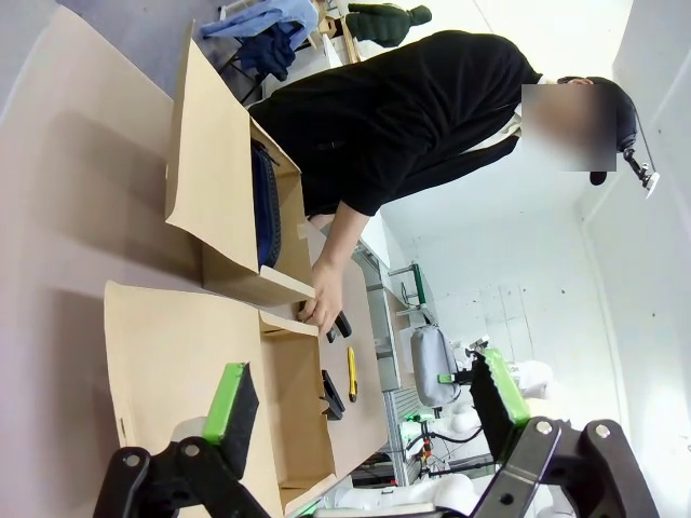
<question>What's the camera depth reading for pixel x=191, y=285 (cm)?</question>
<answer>Looks like 46.0 cm.</answer>
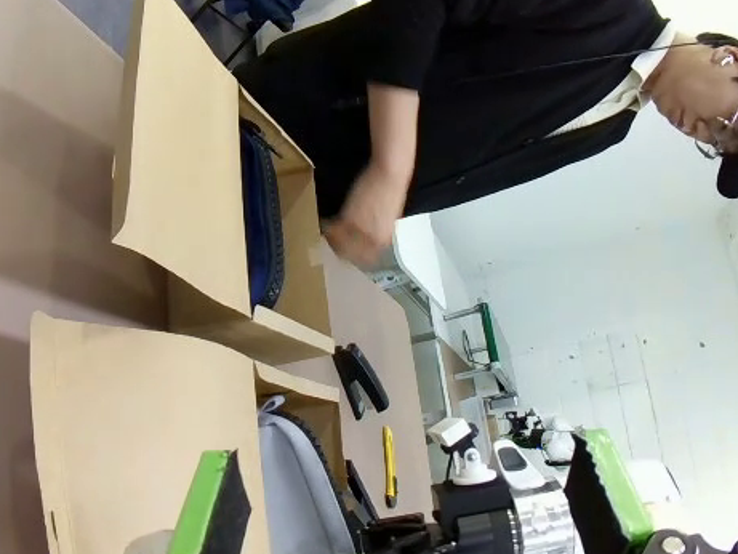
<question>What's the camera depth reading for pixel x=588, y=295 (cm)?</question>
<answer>Looks like 370.1 cm.</answer>
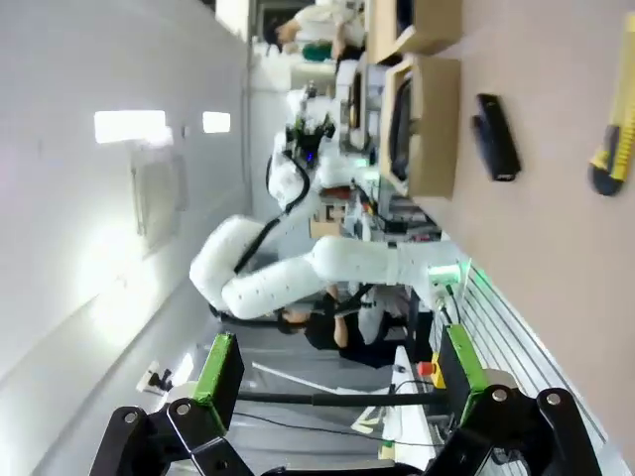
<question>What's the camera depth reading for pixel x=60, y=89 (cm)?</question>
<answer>Looks like 158.4 cm.</answer>
